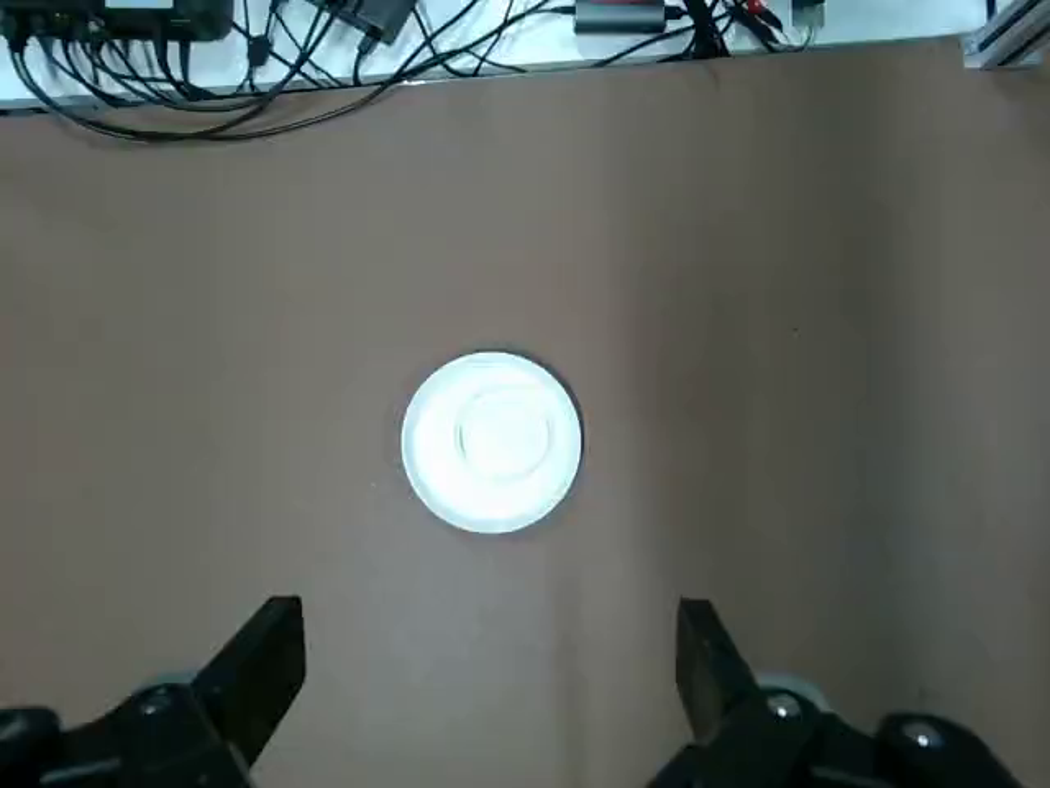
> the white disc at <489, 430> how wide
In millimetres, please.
about 185 mm
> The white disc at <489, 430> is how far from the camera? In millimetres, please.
about 665 mm
